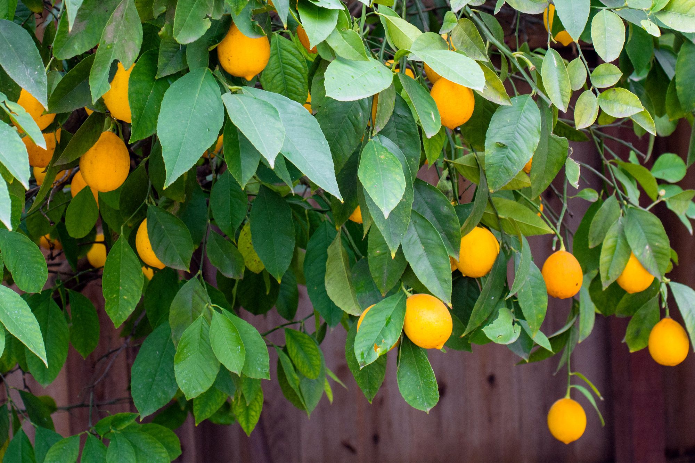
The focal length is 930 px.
The depth of the lemon at (426, 321) is 103.8 centimeters.
Measured in 3D, the distance from the spot at pixel (476, 137) to the spot at pixel (167, 1) is 44.1 centimeters.
The camera sees the ripe lemon at (105, 163) at a depth of 116.9 centimeters.
The range from the camera to the green leaf at (193, 125) is 89.0 centimeters.
The spot at pixel (28, 52) has a depth from the camera of 95.2 centimeters.
Looking at the spot at pixel (476, 137) and the spot at pixel (530, 118), the camera sits closer to the spot at pixel (530, 118).
